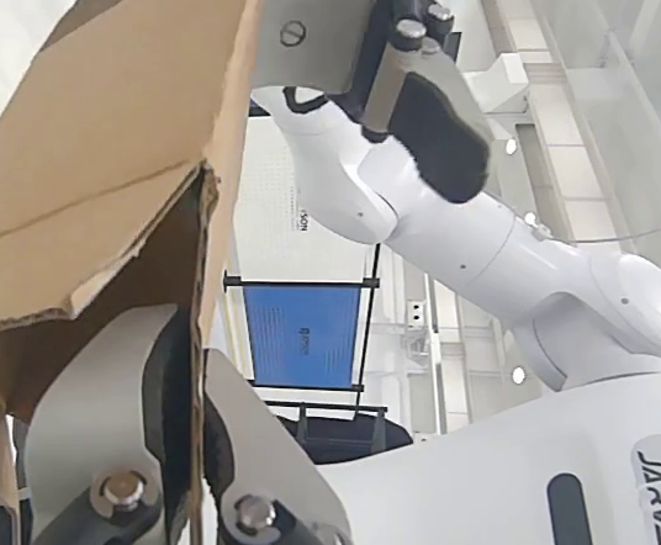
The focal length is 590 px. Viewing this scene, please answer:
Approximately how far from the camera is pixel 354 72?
0.695 ft

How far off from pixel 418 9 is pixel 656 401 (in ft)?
1.26

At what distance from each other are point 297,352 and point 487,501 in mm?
3762

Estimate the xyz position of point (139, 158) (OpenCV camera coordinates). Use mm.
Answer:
(-32, -20, 99)

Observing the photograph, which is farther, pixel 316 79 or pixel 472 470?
pixel 472 470

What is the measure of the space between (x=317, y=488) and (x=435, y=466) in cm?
43.3

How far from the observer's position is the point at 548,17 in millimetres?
6459

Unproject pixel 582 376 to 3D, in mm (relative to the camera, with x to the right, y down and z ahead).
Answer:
(225, 96, 580)

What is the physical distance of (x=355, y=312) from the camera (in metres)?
4.07

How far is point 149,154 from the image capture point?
9.9 cm

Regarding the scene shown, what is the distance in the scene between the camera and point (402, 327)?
5.85 m

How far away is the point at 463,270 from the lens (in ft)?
1.90

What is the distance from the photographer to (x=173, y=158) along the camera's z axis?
9.6 cm

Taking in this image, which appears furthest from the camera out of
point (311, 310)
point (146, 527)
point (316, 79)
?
point (311, 310)

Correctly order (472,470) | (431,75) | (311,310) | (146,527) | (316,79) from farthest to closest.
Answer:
(311,310) > (472,470) > (316,79) > (431,75) > (146,527)

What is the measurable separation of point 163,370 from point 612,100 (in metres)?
6.25

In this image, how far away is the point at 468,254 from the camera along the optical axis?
0.57 m

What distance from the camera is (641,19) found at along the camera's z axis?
5.46m

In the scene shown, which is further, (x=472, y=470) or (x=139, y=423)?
(x=472, y=470)

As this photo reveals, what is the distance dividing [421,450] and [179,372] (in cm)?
45.3

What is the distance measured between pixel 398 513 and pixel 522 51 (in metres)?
6.46

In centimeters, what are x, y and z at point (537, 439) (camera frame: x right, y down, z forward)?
(15.6, 12.8, 47.6)
